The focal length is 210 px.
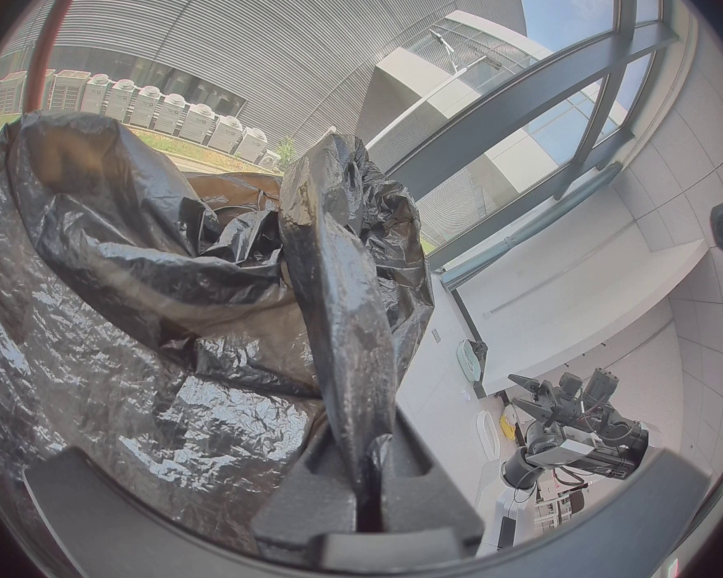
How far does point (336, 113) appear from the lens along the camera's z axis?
51.8 centimetres

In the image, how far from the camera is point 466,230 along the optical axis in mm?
1947

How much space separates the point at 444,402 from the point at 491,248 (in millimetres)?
1987

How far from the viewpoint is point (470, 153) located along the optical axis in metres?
0.666

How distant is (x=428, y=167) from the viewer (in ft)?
2.426

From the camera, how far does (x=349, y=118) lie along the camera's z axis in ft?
1.802

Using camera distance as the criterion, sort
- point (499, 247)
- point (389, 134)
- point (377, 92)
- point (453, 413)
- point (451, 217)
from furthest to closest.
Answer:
point (499, 247) > point (451, 217) > point (453, 413) > point (389, 134) > point (377, 92)

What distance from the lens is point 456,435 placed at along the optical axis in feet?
3.804

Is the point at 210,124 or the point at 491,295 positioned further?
the point at 491,295

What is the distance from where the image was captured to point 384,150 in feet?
2.379

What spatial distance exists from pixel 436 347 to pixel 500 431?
1570mm

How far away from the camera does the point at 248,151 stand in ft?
1.675

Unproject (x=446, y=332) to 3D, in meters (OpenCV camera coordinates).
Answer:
(0.800, 0.408, 1.921)

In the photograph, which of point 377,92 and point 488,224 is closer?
point 377,92

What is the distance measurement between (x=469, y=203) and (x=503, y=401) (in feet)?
9.064

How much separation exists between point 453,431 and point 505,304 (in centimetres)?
177.2

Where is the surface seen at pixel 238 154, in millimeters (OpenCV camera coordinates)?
(-355, -387, 501)

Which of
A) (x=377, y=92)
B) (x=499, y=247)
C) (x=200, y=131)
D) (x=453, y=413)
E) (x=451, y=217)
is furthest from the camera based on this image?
(x=499, y=247)

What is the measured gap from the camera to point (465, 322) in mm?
2710

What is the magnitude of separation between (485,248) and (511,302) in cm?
73.8

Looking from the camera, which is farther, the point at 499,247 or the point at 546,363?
the point at 499,247

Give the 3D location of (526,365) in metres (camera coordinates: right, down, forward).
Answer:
(1.555, 0.728, 1.652)

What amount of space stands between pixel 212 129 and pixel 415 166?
71.0cm
